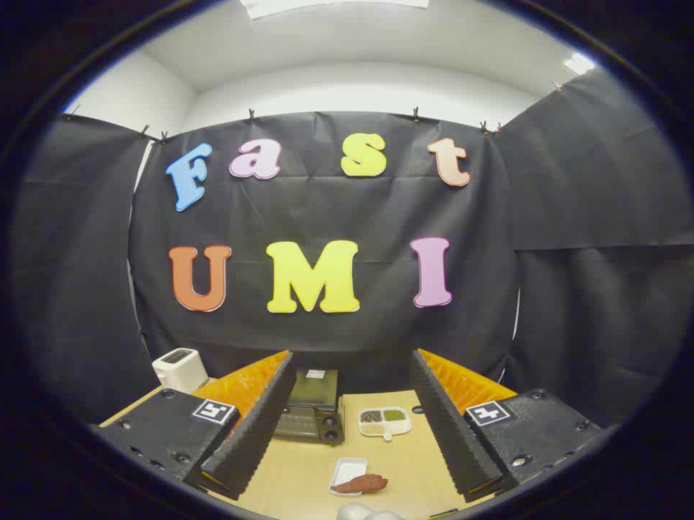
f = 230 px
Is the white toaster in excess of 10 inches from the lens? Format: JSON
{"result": true}

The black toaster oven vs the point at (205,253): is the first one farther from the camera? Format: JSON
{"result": false}

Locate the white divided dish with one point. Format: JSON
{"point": [384, 422]}

